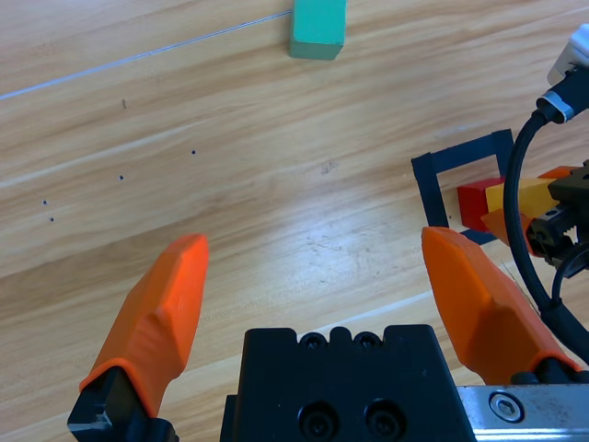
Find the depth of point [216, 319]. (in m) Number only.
0.342
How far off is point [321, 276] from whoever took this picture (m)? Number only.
0.346
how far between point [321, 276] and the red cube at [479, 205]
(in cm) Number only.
15.5
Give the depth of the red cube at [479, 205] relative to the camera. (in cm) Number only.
31.8
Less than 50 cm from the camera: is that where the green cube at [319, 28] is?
Yes
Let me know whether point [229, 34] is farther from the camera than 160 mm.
Yes
